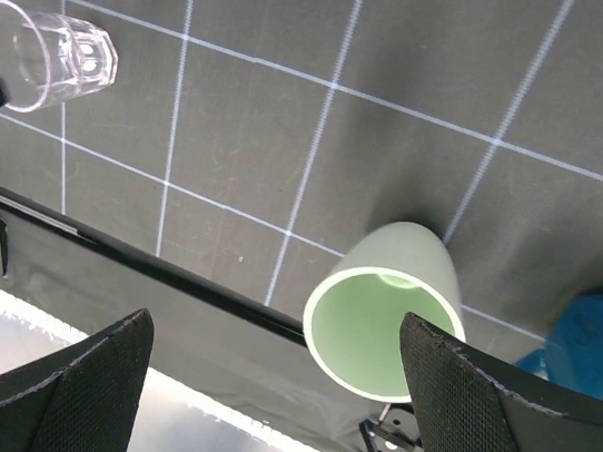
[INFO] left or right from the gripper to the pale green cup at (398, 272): Right.
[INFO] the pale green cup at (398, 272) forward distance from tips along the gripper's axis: 0.04 meters.
